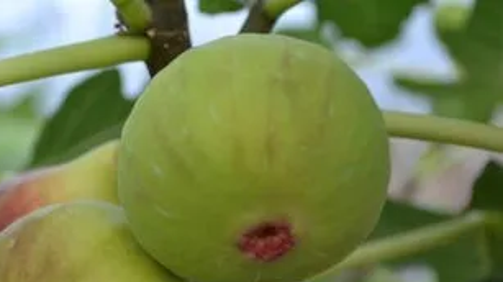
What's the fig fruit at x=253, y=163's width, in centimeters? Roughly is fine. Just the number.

5

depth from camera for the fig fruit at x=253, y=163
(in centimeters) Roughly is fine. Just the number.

35

